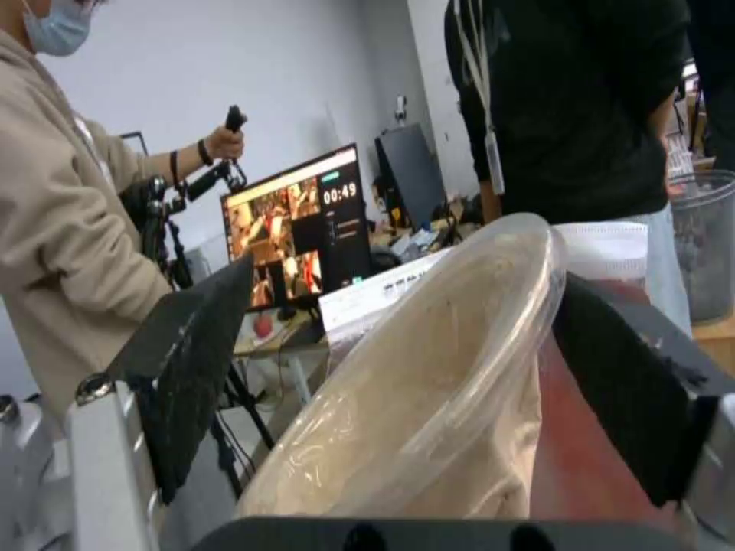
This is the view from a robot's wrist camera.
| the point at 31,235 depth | 65 centimeters |
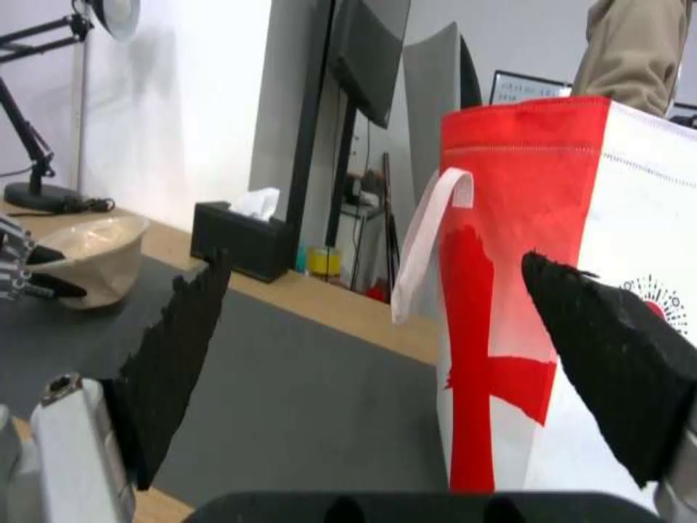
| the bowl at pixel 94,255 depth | 48 centimeters |
